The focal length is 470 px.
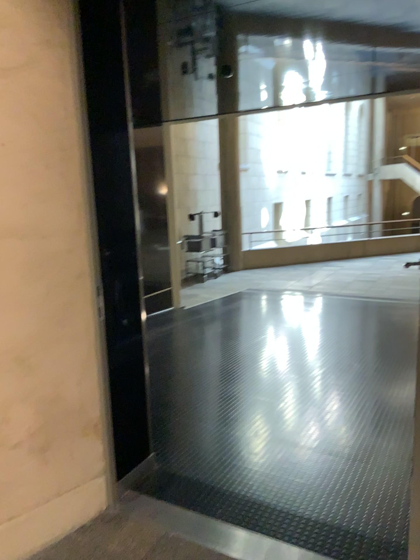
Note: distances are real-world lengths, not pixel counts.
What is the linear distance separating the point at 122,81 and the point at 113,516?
2042 millimetres

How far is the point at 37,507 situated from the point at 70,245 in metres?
1.15

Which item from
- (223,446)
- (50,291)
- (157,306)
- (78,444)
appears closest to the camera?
(50,291)

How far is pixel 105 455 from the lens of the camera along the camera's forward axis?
2277 mm

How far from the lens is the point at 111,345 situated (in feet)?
7.37

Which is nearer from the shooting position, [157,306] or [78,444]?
[78,444]

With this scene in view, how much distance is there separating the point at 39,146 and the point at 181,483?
1792 mm

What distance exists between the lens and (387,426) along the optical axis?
3.06 m

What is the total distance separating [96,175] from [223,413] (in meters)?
1.91

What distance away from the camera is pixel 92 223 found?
2.10 metres

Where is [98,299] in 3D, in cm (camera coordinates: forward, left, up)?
(215, 51, -12)

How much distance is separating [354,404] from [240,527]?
5.11 feet

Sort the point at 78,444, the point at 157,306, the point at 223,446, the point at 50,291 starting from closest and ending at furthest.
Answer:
1. the point at 50,291
2. the point at 78,444
3. the point at 157,306
4. the point at 223,446

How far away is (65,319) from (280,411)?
186cm

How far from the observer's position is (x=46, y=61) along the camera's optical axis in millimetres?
1864

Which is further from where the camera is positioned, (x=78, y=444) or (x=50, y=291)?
(x=78, y=444)

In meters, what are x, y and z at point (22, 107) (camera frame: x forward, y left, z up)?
(1.81, 0.72, 0.65)

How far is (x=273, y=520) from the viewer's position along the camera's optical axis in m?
2.14

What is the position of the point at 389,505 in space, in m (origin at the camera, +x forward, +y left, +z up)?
(2.27, -0.87, -1.12)

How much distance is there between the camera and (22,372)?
75.6 inches

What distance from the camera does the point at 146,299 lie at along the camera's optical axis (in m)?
2.47

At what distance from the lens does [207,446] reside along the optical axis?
9.30 ft
